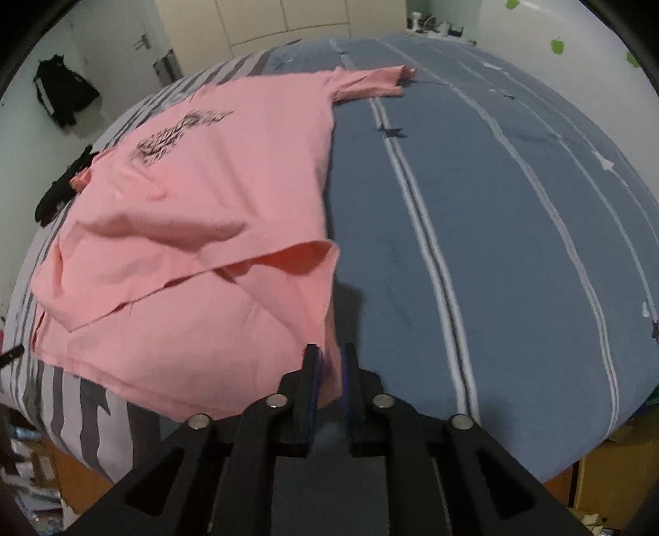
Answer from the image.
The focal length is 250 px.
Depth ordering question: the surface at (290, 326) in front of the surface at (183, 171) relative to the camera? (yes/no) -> Yes.
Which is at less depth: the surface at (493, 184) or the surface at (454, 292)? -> surface at (454, 292)
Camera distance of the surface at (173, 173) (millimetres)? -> 274
